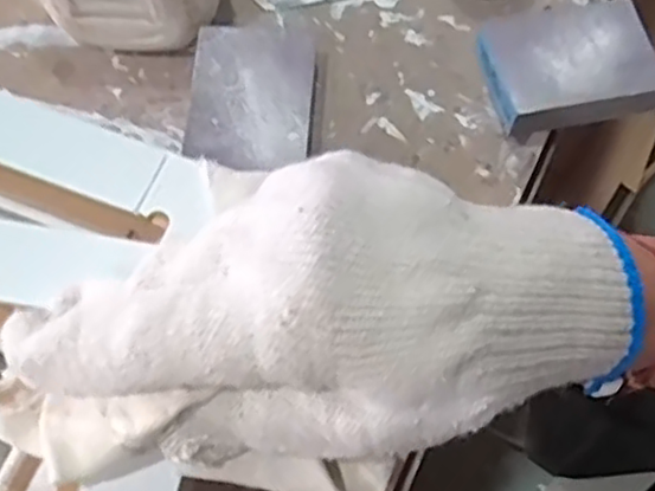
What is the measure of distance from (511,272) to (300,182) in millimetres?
59

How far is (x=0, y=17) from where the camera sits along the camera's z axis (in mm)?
514

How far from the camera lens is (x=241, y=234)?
0.656 ft

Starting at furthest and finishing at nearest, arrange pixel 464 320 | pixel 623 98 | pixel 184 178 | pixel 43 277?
pixel 623 98 → pixel 184 178 → pixel 43 277 → pixel 464 320

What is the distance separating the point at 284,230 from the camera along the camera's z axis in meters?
0.191

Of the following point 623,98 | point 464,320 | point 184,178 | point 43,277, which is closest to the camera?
point 464,320

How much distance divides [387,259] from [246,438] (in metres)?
0.063

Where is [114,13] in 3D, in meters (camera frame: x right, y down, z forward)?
(-0.123, -0.134, 0.464)

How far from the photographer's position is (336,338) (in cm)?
18.0

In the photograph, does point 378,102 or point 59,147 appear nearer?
point 59,147

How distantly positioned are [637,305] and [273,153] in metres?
0.265

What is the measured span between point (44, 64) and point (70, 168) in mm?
244

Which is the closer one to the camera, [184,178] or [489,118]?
[184,178]

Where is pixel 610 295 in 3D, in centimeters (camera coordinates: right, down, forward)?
(7.6, 1.3, 20.7)

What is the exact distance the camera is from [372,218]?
0.195 meters

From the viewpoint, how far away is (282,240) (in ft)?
0.620

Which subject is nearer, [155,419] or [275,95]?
[155,419]

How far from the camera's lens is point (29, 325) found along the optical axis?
0.682 ft

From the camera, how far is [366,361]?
18.2 cm

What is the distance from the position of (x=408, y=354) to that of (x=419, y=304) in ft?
0.040

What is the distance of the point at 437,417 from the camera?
0.194 meters

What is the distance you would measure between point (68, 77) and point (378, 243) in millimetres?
361

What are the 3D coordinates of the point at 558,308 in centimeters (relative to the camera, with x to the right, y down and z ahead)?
(6.0, 1.6, 20.1)
